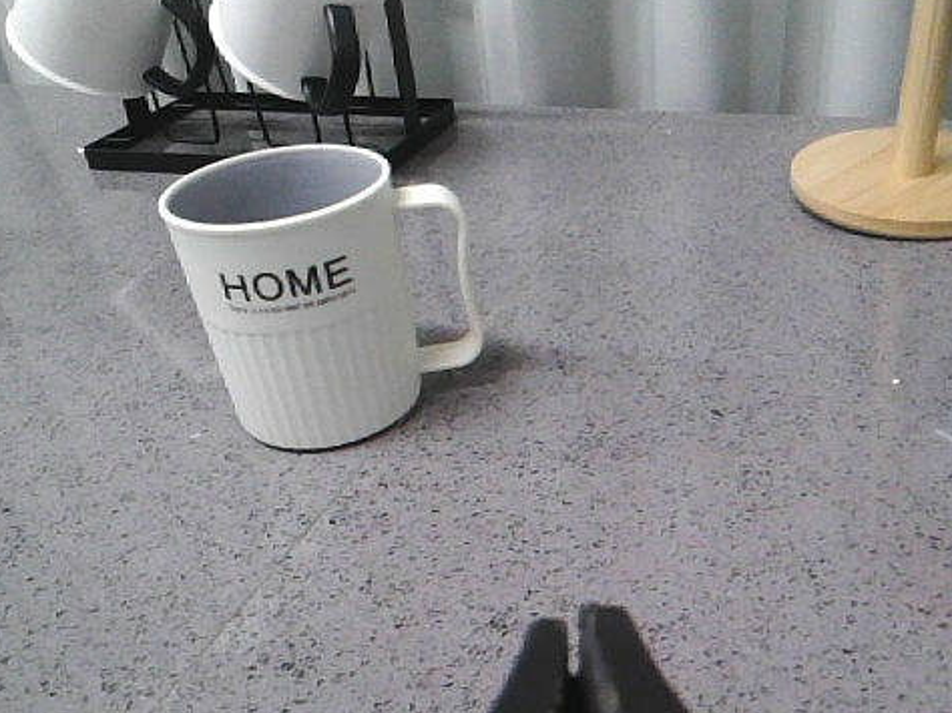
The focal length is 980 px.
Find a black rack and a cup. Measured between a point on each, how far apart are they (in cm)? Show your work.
Black rack: pixel (213, 123), depth ~ 69.5 cm
Cup: pixel (284, 233), depth ~ 31.9 cm
Offset across the image ~ 21.7 cm
Depth offset = 69.5 - 31.9 = 37.6 cm
Straight-line distance = sqrt(offset across the image**2 + depth offset**2) = sqrt(21.7**2 + 37.6**2) = 43.4 cm
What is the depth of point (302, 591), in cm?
31.1
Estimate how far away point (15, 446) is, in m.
0.393
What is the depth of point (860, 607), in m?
0.287
